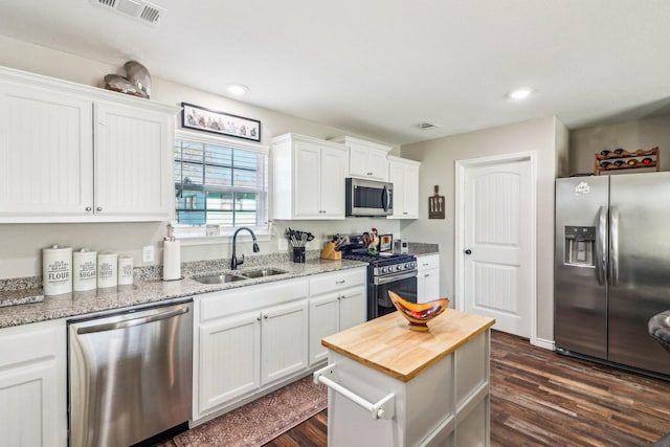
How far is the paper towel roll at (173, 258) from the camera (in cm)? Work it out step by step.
Opposite edges: (172, 239), (172, 280)
Actual size ≈ 30.5 cm
Size in pixels = 280 - 239 = 41 px
Focal length ≈ 320 px
Distance from the camera = focal length × actual size / size in pixels = 320 × 30.5 / 41 = 238.0 cm
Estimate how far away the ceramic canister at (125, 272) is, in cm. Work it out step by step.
Opposite edges: (125, 256), (125, 285)
Actual size ≈ 20.7 cm
Size in pixels = 285 - 256 = 29 px
Distance from the camera = focal length × actual size / size in pixels = 320 × 20.7 / 29 = 228.4 cm
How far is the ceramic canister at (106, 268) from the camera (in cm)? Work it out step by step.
Opposite edges: (107, 253), (107, 288)
Actual size ≈ 23.5 cm
Size in pixels = 288 - 253 = 35 px
Distance from the camera = focal length × actual size / size in pixels = 320 × 23.5 / 35 = 214.9 cm
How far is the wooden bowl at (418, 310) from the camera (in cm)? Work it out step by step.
Opposite edges: (387, 293), (449, 302)
Actual size ≈ 30.8 cm
Size in pixels = √((449 - 387)² + (302 - 293)²) = 63 px
Distance from the camera = focal length × actual size / size in pixels = 320 × 30.8 / 63 = 156.4 cm
